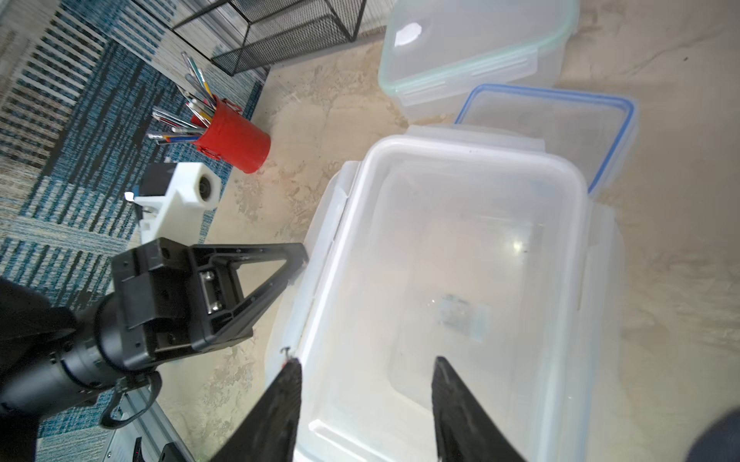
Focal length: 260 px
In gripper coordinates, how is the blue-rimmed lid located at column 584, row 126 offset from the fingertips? Right: 8.5 inches, then up: 2.3 inches, then forward: 8.4 inches.
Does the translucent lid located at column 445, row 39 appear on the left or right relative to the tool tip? Right.
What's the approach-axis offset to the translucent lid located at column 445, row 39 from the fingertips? 10.9 inches.
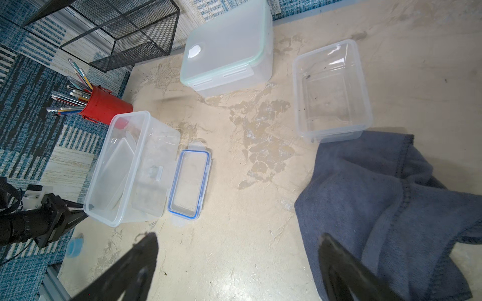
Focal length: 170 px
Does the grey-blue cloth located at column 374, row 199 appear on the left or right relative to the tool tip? Right.
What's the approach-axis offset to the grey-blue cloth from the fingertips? 2.6 inches.
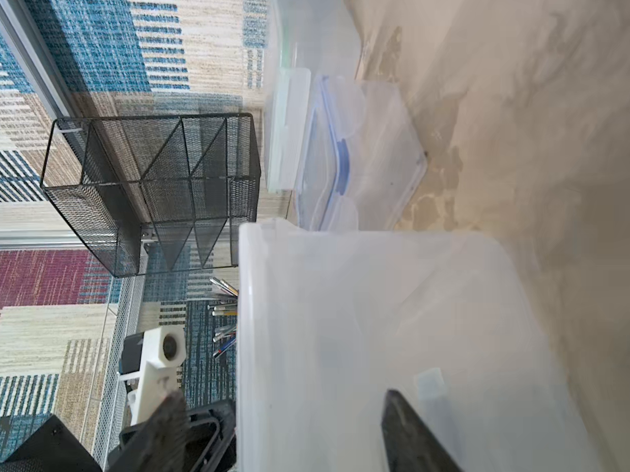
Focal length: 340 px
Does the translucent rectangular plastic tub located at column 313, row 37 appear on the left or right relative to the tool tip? Right.
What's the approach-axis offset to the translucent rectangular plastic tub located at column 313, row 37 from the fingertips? 10.2 inches.
